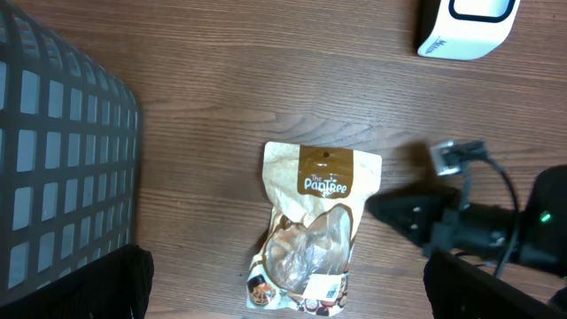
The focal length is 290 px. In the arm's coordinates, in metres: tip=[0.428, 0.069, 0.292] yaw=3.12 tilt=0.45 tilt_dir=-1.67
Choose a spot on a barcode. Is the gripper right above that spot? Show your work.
Barcode: at (331, 293)
Going straight down, the gripper lands at: (276, 183)
Gap right in the picture ≈ 0.072 m
Gap up in the picture ≈ -0.144 m
Picture right, in the arm's axes = (cos(yaw), sin(yaw)) = (cos(3.12), sin(3.12)) = (-1.000, 0.022)
Picture up, in the arm's axes = (-sin(yaw), cos(yaw)) = (-0.022, -1.000)
Move = gap right · picture right + gap up · picture up = 0.072 · (-1.000, 0.022) + (-0.144) · (-0.022, -1.000) = (-0.069, 0.146) m
New position = tip + move = (0.428, 0.069) + (-0.069, 0.146) = (0.359, 0.215) m
Length of the move = √((-0.069)² + 0.146²) = 0.161 m
Lined up (within 0.02 m)? 0.161 ≥ 0.02, so no
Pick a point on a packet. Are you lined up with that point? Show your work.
Packet: at (322, 180)
Going straight down, the gripper lands at: (276, 183)
Gap right in the picture ≈ 0.057 m
Gap up in the picture ≈ 0.006 m
Picture right, in the arm's axes = (cos(yaw), sin(yaw)) = (cos(3.12), sin(3.12)) = (-1.000, 0.022)
Picture up, in the arm's axes = (-sin(yaw), cos(yaw)) = (-0.022, -1.000)
Move = gap right · picture right + gap up · picture up = 0.057 · (-1.000, 0.022) + 0.006 · (-0.022, -1.000) = (-0.057, -0.005) m
New position = tip + move = (0.428, 0.069) + (-0.057, -0.005) = (0.371, 0.064) m
Length of the move = √((-0.057)² + (-0.005)²) = 0.057 m
Lined up (within 0.02 m)? 0.057 ≥ 0.02, so no
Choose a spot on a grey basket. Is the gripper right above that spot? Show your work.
Grey basket: at (72, 116)
Going straight down, the gripper lands at: (276, 183)
Gap right in the picture ≈ -0.163 m
Gap up in the picture ≈ 0.066 m
Picture right, in the arm's axes = (cos(yaw), sin(yaw)) = (cos(3.12), sin(3.12)) = (-1.000, 0.022)
Picture up, in the arm's axes = (-sin(yaw), cos(yaw)) = (-0.022, -1.000)
Move = gap right · picture right + gap up · picture up = -0.163 · (-1.000, 0.022) + 0.066 · (-0.022, -1.000) = (0.162, -0.070) m
New position = tip + move = (0.428, 0.069) + (0.162, -0.070) = (0.590, -0.001) m
Length of the move = √(0.162² + (-0.070)²) = 0.176 m
Lined up (within 0.02 m)? 0.176 ≥ 0.02, so no
